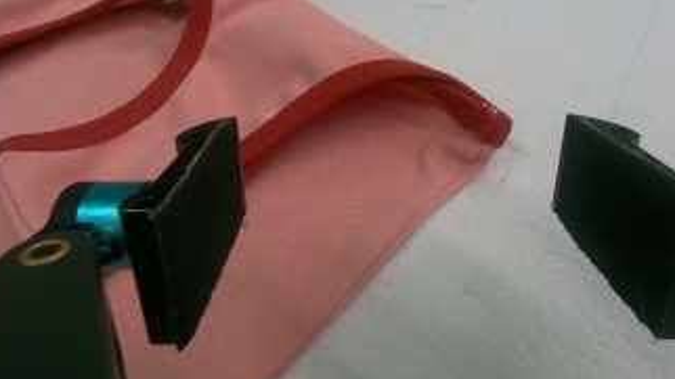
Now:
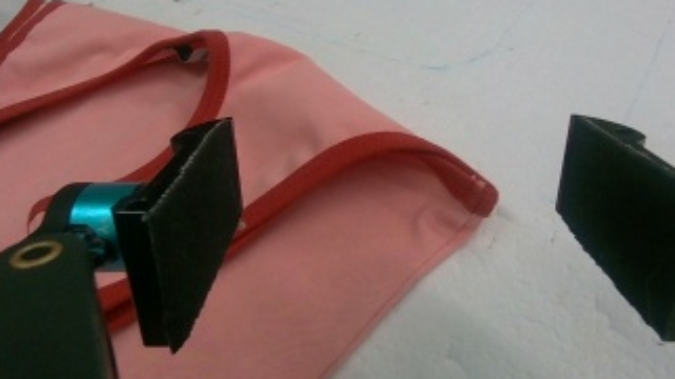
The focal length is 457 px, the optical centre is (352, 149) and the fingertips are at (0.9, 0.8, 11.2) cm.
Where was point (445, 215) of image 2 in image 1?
[454, 147]
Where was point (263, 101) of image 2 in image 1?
[250, 36]
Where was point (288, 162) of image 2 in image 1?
[281, 95]
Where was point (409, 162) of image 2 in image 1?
[414, 90]
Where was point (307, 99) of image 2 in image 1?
[299, 31]
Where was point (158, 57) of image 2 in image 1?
[131, 0]
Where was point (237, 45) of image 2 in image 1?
out of view
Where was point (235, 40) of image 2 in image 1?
out of view
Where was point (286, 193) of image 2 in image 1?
[281, 127]
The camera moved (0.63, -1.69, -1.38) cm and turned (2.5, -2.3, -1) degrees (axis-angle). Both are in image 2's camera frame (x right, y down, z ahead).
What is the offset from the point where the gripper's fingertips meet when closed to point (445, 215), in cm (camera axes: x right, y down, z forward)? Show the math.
Match in image 1: (454, 147)
Lens distortion: small
Without the rotation = (454, 147) rotated by (-2.5, 2.3, 1) degrees = (473, 169)
Disparity in y = 169 - 215 = -46 px
Pixels from centre = 169 - 149 = 20 px
Depth = (focal length * move down - pixels from centre * move ahead) / disparity = (457 * (-1.69) - 20 * (-1.38)) / (-46) = (-772.33 - (-27.6)) / (-46) = -744.73 / (-46) = 16.2 cm
Right of the camera = (x - centre x) * depth / focal length = (445 - 352) * 16.2 / 457 = 3.3 cm
Down from the camera = (y - centre y) * depth / focal length = (215 - 149) * 16.2 / 457 = 2.3 cm
Offset = (right, down, depth) - fingertips = (3.3, 2.3, 16.2) - (0.9, 0.8, 11.2) = (2.4, 1.5, 5.0) cm
Between the fingers? no
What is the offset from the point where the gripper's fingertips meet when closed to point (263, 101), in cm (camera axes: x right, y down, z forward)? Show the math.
Match in image 1: (250, 36)
Lens distortion: small
Without the rotation = (250, 36) rotated by (-2.5, 2.3, 1) degrees = (272, 56)
Disparity in y = 56 - 101 = -45 px
Pixels from centre = 56 - 149 = -93 px
Depth = (focal length * move down - pixels from centre * move ahead) / disparity = (457 * (-1.69) - (-93) * (-1.38)) / (-45) = (-772.33 - 128.34) / (-45) = -900.67 / (-45) = 20.0 cm
Right of the camera = (x - centre x) * depth / focal length = (263 - 352) * 20.0 / 457 = -3.9 cm
Down from the camera = (y - centre y) * depth / focal length = (101 - 149) * 20.0 / 457 = -2.1 cm
Offset = (right, down, depth) - fingertips = (-3.9, -2.1, 20.0) - (0.9, 0.8, 11.2) = (-4.8, -2.9, 8.8) cm
Between the fingers? no
